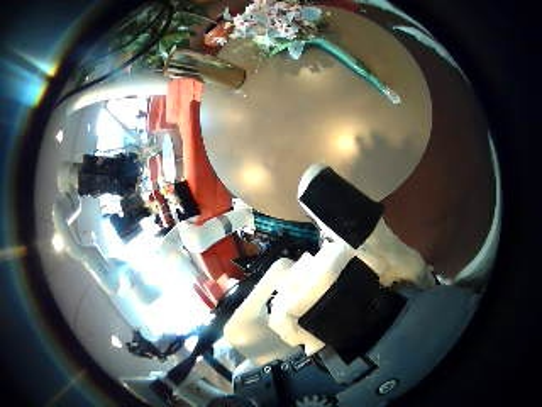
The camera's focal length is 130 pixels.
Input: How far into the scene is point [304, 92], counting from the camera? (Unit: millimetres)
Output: 275 mm
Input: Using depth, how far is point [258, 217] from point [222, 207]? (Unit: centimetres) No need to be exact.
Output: 97 cm
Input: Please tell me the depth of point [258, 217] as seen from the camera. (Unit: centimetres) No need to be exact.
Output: 61 cm
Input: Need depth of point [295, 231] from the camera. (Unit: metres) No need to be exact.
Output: 0.51 m
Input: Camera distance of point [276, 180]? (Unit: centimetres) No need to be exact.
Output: 41 cm
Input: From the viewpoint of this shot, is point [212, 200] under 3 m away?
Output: Yes
